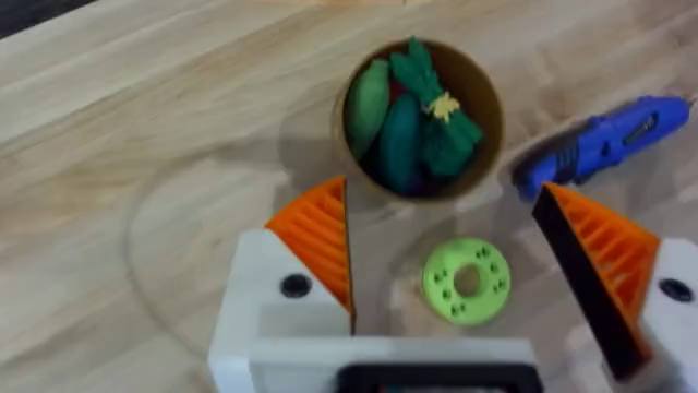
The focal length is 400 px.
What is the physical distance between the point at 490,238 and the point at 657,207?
0.212 metres

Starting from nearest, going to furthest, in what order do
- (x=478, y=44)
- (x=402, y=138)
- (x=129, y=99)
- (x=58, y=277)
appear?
(x=402, y=138), (x=58, y=277), (x=129, y=99), (x=478, y=44)

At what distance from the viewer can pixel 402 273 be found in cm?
41.7

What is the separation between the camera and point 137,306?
1.252 ft

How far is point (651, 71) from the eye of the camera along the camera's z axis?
494 millimetres

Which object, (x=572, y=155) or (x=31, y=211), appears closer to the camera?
(x=31, y=211)

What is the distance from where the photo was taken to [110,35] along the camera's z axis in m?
0.413

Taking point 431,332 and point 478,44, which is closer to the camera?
point 431,332

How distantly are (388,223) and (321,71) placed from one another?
0.182 m

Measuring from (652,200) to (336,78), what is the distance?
0.396 metres

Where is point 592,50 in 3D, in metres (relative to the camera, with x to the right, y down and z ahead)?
(0.303, -0.184, 0.488)

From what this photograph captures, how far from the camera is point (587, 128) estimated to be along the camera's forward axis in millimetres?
438

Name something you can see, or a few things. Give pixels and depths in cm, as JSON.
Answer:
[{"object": "bucket", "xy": [420, 115], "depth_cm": 35.9}, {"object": "vegetable", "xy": [398, 138], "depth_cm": 34.2}]

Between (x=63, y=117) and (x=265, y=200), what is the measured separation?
21.5 centimetres

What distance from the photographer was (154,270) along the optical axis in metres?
0.387

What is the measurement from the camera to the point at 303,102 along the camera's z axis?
430mm

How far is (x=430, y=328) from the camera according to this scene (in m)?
0.413

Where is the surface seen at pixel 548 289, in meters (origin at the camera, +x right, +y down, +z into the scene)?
(0.221, 0.098, 0.434)
